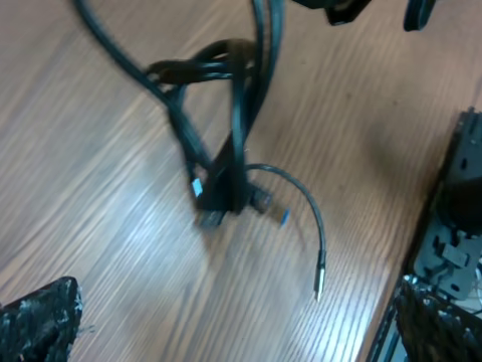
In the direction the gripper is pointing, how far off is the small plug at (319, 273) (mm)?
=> Ignoring sideways offset, the small plug at (319, 273) is ahead of the fingertips along the gripper's pointing direction by 210 millimetres.
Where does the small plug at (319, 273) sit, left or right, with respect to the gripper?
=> Relative to the gripper, the small plug at (319, 273) is on the right.
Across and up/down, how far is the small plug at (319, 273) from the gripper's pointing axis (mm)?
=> To center the small plug at (319, 273) on the tool axis, the gripper moves 84 millimetres to the right and 178 millimetres down.
